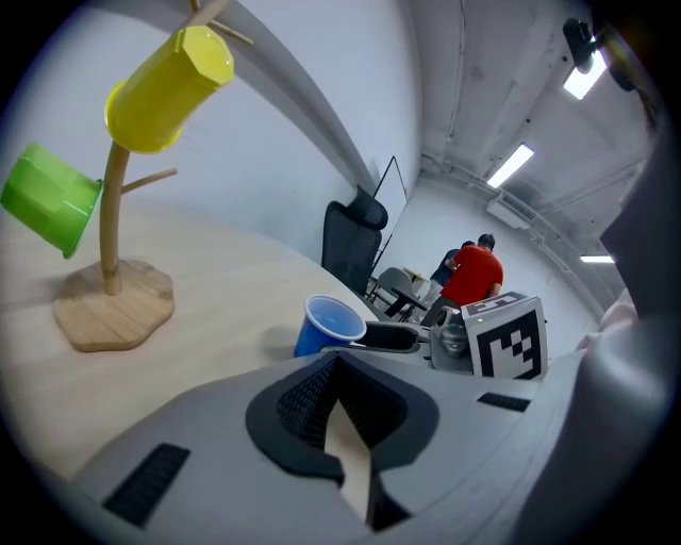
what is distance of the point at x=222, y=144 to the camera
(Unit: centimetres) 49.1 cm
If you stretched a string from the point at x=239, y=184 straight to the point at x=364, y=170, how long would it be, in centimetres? 110.9 cm
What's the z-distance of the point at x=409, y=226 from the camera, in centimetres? 364.2 cm
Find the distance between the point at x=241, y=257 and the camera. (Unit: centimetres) 35.2 cm
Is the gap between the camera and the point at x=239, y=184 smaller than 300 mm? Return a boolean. false
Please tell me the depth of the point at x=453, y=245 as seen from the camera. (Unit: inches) 127.8 in
